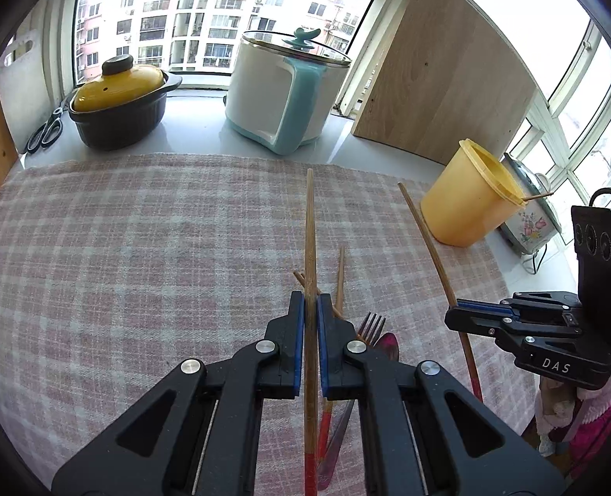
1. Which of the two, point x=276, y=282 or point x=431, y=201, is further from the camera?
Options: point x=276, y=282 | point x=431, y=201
point x=431, y=201
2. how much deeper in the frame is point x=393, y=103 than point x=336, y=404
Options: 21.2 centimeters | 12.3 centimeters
21.2 centimeters
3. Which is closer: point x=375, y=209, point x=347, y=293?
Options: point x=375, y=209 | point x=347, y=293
point x=347, y=293
